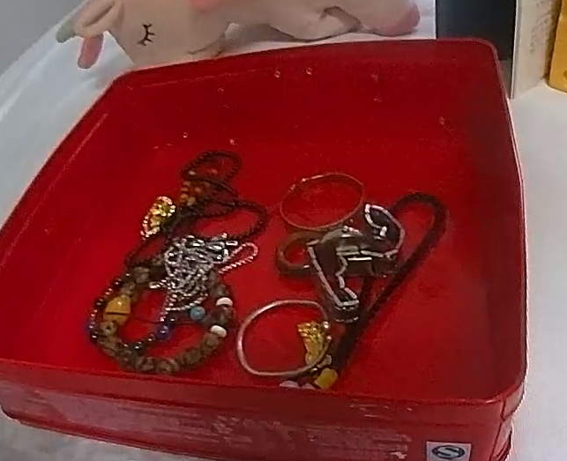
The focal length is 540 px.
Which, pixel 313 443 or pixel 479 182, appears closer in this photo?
pixel 313 443

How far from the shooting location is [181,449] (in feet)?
0.693

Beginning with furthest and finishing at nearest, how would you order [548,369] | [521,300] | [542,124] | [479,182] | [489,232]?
[542,124], [479,182], [489,232], [548,369], [521,300]

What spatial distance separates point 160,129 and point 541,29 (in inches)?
11.17

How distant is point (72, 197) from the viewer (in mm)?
320

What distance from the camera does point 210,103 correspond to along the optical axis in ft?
1.198

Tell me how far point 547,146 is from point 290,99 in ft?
0.549

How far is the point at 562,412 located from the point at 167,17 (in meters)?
0.405

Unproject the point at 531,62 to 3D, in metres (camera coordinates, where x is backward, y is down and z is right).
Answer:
(-0.344, -0.126, 0.170)

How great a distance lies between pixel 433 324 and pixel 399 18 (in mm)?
313

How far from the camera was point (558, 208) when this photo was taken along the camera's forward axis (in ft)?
0.892

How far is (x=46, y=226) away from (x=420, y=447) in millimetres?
239

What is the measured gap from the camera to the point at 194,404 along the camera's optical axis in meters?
0.173

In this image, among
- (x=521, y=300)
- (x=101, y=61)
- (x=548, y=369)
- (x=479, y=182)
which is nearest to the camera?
(x=521, y=300)

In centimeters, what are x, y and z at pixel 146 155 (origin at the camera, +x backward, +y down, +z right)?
(-39.3, -5.7, -10.2)

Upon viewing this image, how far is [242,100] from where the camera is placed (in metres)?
0.358

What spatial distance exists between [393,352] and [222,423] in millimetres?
89

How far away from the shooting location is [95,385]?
0.184 metres

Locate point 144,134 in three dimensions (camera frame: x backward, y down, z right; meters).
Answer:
(-0.390, -0.073, -0.104)

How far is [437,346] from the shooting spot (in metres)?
0.228

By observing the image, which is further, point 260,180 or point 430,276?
point 260,180

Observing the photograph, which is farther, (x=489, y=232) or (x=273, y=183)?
(x=273, y=183)

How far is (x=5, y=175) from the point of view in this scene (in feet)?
1.470
